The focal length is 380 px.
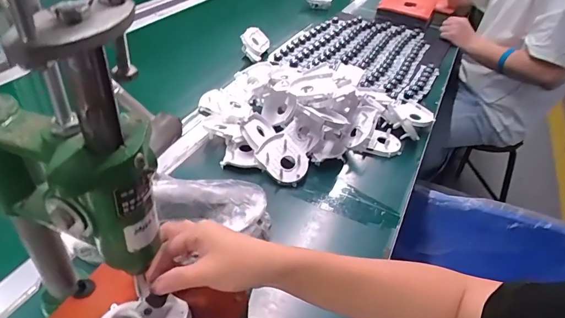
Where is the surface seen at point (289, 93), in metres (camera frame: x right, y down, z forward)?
(0.013, -0.111, 0.657)

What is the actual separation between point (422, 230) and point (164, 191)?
55.8 cm

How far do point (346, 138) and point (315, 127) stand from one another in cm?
8.6

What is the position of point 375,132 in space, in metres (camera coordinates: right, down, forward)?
(0.170, -0.049, 0.702)

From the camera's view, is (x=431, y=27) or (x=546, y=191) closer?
(x=431, y=27)

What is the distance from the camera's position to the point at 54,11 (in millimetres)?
179

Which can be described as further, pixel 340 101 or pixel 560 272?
pixel 560 272

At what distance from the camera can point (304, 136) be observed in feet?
2.058

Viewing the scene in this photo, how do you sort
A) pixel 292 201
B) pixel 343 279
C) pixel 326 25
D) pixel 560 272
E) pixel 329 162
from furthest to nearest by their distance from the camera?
pixel 326 25 → pixel 560 272 → pixel 329 162 → pixel 292 201 → pixel 343 279

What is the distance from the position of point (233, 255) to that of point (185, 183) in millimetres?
213

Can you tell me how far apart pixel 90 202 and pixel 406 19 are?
3.455 feet

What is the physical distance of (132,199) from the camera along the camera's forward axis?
24.4cm

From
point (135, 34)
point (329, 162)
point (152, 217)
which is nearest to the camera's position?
point (152, 217)

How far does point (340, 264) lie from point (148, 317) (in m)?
0.184

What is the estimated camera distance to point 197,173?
0.695 metres

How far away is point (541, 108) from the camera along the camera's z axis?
101.1 centimetres

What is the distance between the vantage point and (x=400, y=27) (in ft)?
3.449

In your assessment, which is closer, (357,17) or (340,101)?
(340,101)

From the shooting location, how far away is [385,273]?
37.4 centimetres

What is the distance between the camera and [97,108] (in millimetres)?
212

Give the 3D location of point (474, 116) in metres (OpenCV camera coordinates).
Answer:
(0.534, -0.118, 1.067)

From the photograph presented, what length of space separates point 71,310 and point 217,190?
9.18 inches

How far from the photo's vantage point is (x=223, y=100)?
2.364 feet
